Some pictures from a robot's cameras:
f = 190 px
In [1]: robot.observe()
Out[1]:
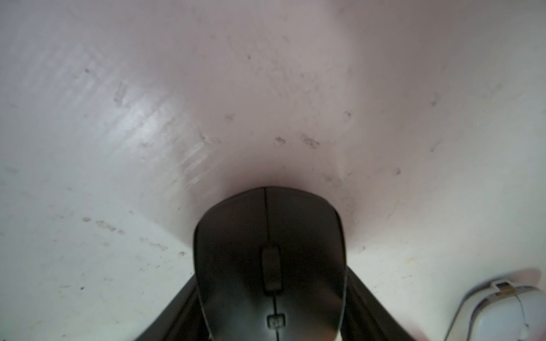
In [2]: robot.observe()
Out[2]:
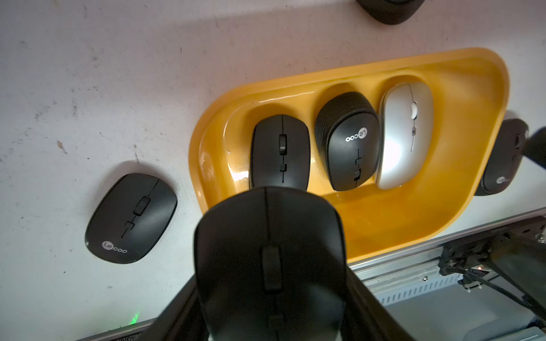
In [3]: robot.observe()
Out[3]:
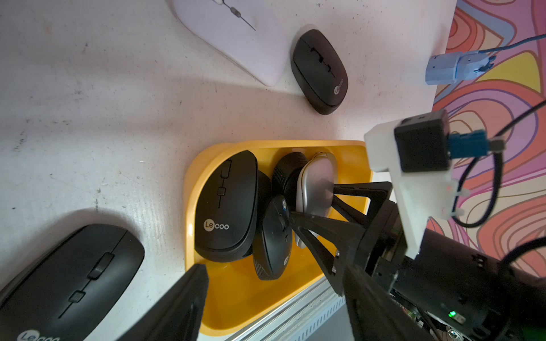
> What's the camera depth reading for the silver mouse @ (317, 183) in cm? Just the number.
22.0
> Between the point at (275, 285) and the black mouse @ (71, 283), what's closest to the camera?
black mouse @ (71, 283)
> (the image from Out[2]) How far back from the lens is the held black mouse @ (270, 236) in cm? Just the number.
6.8
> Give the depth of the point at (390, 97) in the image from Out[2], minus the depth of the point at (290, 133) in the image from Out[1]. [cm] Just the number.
10.9
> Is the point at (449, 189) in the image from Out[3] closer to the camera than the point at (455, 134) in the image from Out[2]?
Yes
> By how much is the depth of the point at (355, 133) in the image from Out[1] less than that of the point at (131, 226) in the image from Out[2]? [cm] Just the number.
9.8
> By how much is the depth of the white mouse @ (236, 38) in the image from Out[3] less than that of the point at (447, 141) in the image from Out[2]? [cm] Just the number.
2.7
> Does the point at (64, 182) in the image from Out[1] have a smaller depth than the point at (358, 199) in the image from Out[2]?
Yes
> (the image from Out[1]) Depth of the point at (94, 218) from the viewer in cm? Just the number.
7.8
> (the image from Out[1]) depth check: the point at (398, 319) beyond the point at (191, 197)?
Yes
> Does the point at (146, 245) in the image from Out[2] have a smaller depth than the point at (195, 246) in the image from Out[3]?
No
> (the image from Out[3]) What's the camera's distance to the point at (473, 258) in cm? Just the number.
14.7
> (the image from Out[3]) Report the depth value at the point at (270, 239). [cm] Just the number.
19.2
